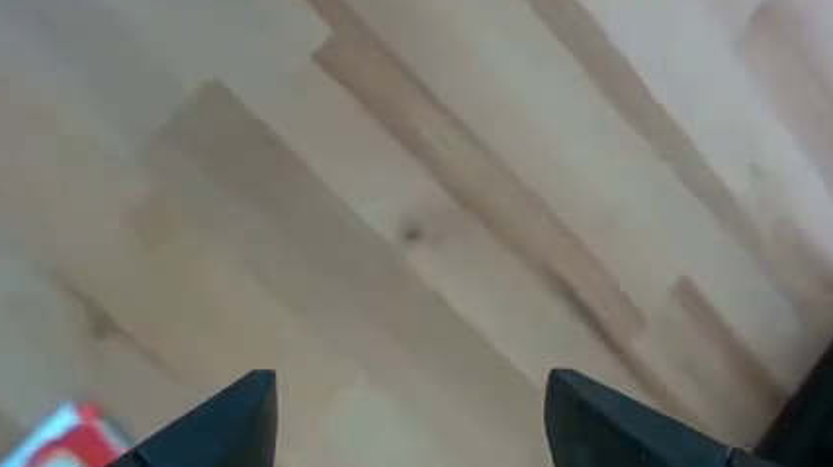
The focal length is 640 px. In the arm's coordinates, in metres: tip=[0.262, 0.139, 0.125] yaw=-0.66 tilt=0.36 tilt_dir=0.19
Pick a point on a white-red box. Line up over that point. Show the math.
White-red box: at (38, 466)
Spot straight below the gripper: (308, 313)
Gap right in the image ≈ -0.092 m
Gap up in the image ≈ -0.046 m
Image right, in the arm's axes = (cos(yaw), sin(yaw)) = (cos(-0.66), sin(-0.66)) = (0.790, -0.613)
Image up, in the arm's axes = (-sin(yaw), cos(yaw)) = (0.613, 0.790)
Move = gap right × image right + gap up × image up = -0.092 × (0.790, -0.613) + (-0.046) × (0.613, 0.790) = (-0.101, 0.020) m
Target = tip + move = (0.262, 0.139) + (-0.101, 0.020) = (0.161, 0.159) m
Distance to move = √((-0.101)² + 0.020²) = 0.103 m
Already lined up (within 0.02 m)? 0.103 ≥ 0.02, so no
